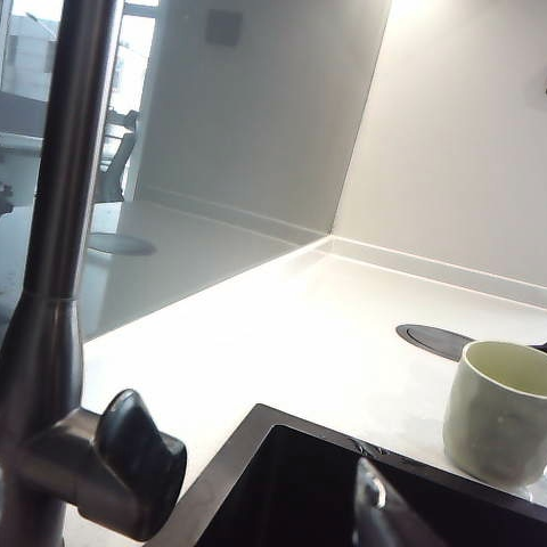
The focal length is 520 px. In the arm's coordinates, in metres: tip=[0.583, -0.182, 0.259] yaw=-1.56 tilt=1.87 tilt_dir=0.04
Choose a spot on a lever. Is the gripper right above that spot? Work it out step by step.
Lever: at (130, 462)
Spot straight below the gripper: below the image
Gap right in the image ≈ -0.018 m
Gap up in the image ≈ 0.072 m
Image right, in the arm's axes = (cos(yaw), sin(yaw)) = (cos(-1.56), sin(-1.56)) = (0.011, -1.000)
Image up, in the arm's axes = (-sin(yaw), cos(yaw)) = (1.000, 0.011)
Move = gap right × image right + gap up × image up = -0.018 × (0.011, -1.000) + 0.072 × (1.000, 0.011) = (0.072, 0.019) m
Target = tip + move = (0.583, -0.182) + (0.072, 0.019) = (0.655, -0.163) m
Distance to move = √(0.072² + 0.019²) = 0.074 m
Lined up (within 0.02 m)? 0.074 ≥ 0.02, so no
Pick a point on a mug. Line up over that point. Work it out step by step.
Mug: at (506, 411)
Spot straight below the gripper: below the image
Gap right in the image ≈ 0.243 m
Gap up in the image ≈ 0.296 m
Image right, in the arm's axes = (cos(yaw), sin(yaw)) = (cos(-1.56), sin(-1.56)) = (0.011, -1.000)
Image up, in the arm's axes = (-sin(yaw), cos(yaw)) = (1.000, 0.011)
Move = gap right × image right + gap up × image up = 0.243 × (0.011, -1.000) + 0.296 × (1.000, 0.011) = (0.299, -0.240) m
Target = tip + move = (0.583, -0.182) + (0.299, -0.240) = (0.882, -0.422) m
Distance to move = √(0.299² + (-0.240)²) = 0.383 m
Lined up before the move (within 0.02 m)? 0.383 ≥ 0.02, so no
